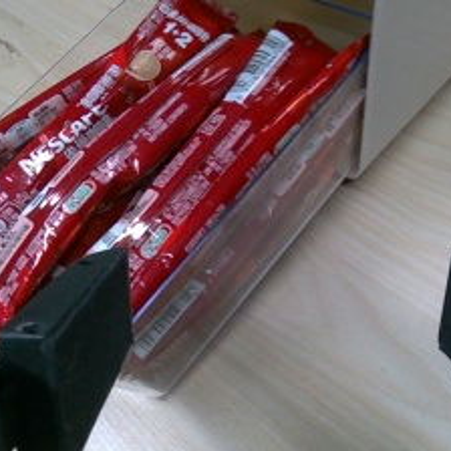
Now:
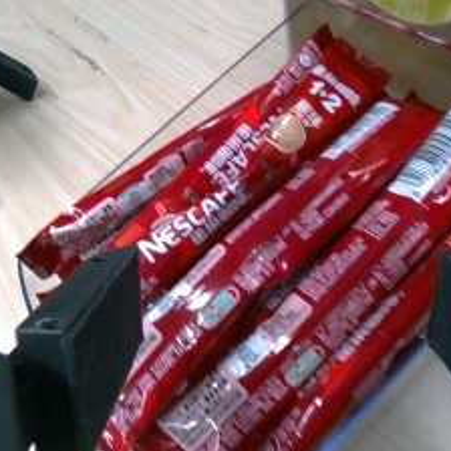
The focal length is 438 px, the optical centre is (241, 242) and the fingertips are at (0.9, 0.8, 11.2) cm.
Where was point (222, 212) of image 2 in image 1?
[89, 131]
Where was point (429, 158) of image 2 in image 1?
[251, 69]
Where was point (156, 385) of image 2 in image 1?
[28, 262]
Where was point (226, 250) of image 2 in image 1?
[84, 153]
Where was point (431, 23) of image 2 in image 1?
out of view
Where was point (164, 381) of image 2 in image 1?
[36, 259]
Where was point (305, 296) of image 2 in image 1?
[154, 187]
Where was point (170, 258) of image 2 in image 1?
[46, 170]
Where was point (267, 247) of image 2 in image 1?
[120, 149]
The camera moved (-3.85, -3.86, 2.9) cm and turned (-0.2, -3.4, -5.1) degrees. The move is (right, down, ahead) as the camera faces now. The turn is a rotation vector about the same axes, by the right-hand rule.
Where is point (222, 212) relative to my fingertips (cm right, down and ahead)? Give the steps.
Match in image 1: (89, 131)
Lens distortion: small
Corrected for the turn = (89, 131) rotated by (0.2, 3.4, 5.1) degrees = (128, 120)
Shift in x = 128 - 222 = -94 px
Pixels from centre = 128 - 241 = -113 px
Depth = (focal length · move right - pixels from centre · move ahead) / shift = (438 · (-3.85) - (-113) · 2.9) / (-94) = (-1686.3 - (-327.7)) / (-94) = -1358.6 / (-94) = 14.5 cm
Right of the camera = (x - centre x) · depth / focal length = (222 - 241) · 14.5 / 438 = -0.6 cm
Down from the camera = (y - centre y) · depth / focal length = (212 - 242) · 14.5 / 438 = -1.0 cm
Offset = (right, down, depth) - fingertips = (-0.6, -1.0, 14.5) - (0.9, 0.8, 11.2) = (-1.5, -1.8, 3.3) cm
Is that point where the fingertips would close? no
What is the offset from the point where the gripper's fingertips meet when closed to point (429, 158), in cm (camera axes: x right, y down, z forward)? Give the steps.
Match in image 1: (251, 69)
Lens distortion: small
Corrected for the turn = (251, 69) rotated by (0.2, 3.4, 5.1) degrees = (293, 69)
Shift in x = 293 - 429 = -136 px
Pixels from centre = 293 - 241 = 52 px
Depth = (focal length · move right - pixels from centre · move ahead) / shift = (438 · (-3.85) - 52 · 2.9) / (-136) = (-1686.3 - 150.8) / (-136) = -1837.1 / (-136) = 13.5 cm
Right of the camera = (x - centre x) · depth / focal length = (429 - 241) · 13.5 / 438 = 5.8 cm
Down from the camera = (y - centre y) · depth / focal length = (158 - 242) · 13.5 / 438 = -2.6 cm
Offset = (right, down, depth) - fingertips = (5.8, -2.6, 13.5) - (0.9, 0.8, 11.2) = (4.9, -3.4, 2.3) cm
Is that point where the fingertips would close? no
